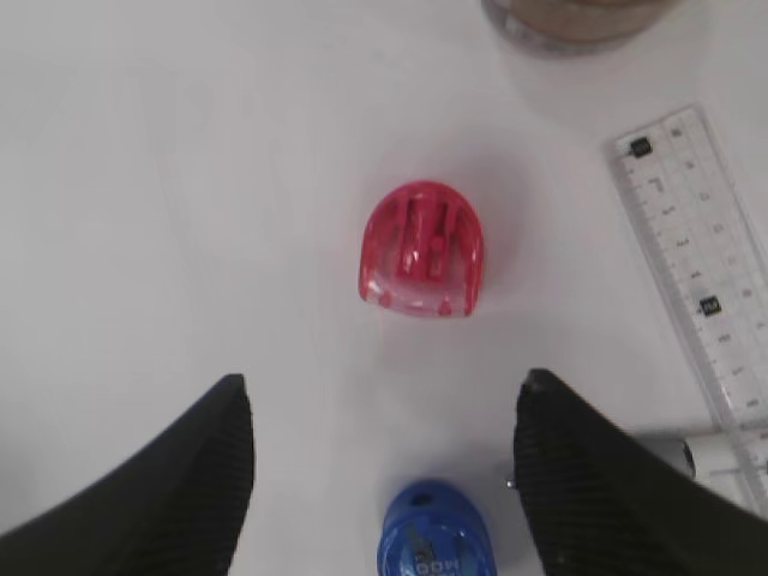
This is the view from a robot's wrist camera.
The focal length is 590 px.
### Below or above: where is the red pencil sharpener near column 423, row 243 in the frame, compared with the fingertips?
In the frame, the red pencil sharpener near column 423, row 243 is above the fingertips.

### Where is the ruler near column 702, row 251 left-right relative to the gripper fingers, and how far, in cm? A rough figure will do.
Looks like 10 cm right.

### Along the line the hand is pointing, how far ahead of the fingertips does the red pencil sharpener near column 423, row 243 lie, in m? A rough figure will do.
That'd be 0.06 m.

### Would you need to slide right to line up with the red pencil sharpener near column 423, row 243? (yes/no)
Yes.

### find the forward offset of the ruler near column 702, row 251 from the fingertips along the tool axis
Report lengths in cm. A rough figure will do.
The ruler near column 702, row 251 is 6 cm ahead.

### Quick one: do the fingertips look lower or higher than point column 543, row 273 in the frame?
In the frame, the fingertips appear lower than point column 543, row 273.

